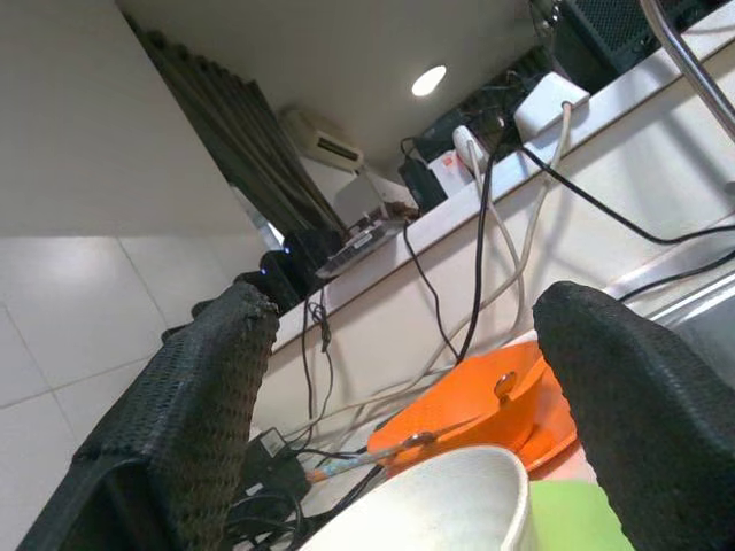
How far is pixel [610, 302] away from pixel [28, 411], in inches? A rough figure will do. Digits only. 32
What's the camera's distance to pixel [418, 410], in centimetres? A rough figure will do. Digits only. 51
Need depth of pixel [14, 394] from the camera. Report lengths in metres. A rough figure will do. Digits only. 0.67
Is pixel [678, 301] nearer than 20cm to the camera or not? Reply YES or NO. NO
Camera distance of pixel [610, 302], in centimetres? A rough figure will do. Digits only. 9
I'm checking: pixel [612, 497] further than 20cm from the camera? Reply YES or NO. NO
